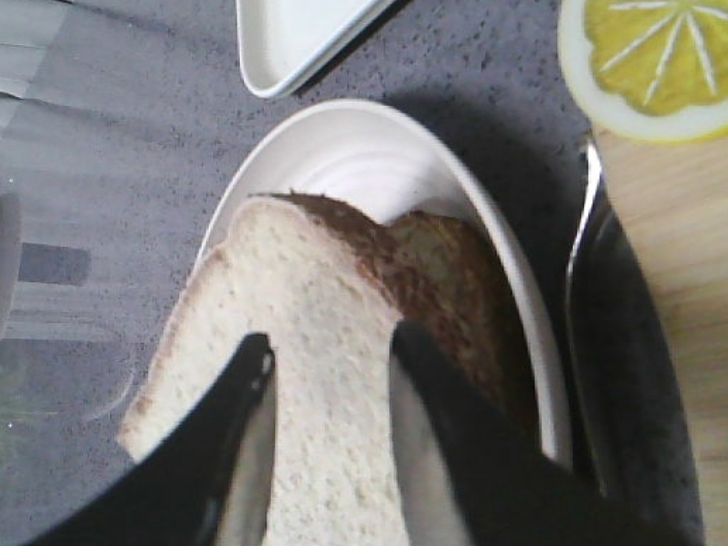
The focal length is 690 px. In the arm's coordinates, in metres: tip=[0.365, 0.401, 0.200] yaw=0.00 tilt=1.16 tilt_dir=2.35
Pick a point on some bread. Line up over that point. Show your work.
Bread: pixel (305, 271)
Where the gripper would land: (550, 391)
Gap right in the picture ≈ -0.044 m
Gap up in the picture ≈ 0.030 m
Picture right, in the arm's axes = (cos(yaw), sin(yaw)) = (cos(0.00), sin(0.00)) = (1.000, 0.000)
Picture up, in the arm's axes = (-sin(yaw), cos(yaw)) = (0.000, 1.000)
Move = gap right × picture right + gap up × picture up = -0.044 × (1.000, 0.000) + 0.030 × (0.000, 1.000) = (-0.044, 0.030) m
Target = tip + move = (0.365, 0.401) + (-0.044, 0.030) = (0.321, 0.431) m
Length of the move = √((-0.044)² + 0.030²) = 0.053 m
Lined up before moving (within 0.02 m)? 0.053 ≥ 0.02, so no
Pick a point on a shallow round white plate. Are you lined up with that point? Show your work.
Shallow round white plate: pixel (359, 151)
Where the gripper would land: (550, 391)
Gap right in the picture ≈ -0.076 m
Gap up in the picture ≈ 0.083 m
Picture right, in the arm's axes = (cos(yaw), sin(yaw)) = (cos(0.00), sin(0.00)) = (1.000, 0.000)
Picture up, in the arm's axes = (-sin(yaw), cos(yaw)) = (0.000, 1.000)
Move = gap right × picture right + gap up × picture up = -0.076 × (1.000, 0.000) + 0.083 × (0.000, 1.000) = (-0.076, 0.083) m
Target = tip + move = (0.365, 0.401) + (-0.076, 0.083) = (0.289, 0.484) m
Length of the move = √((-0.076)² + 0.083²) = 0.113 m
Lined up (within 0.02 m)? 0.113 ≥ 0.02, so no
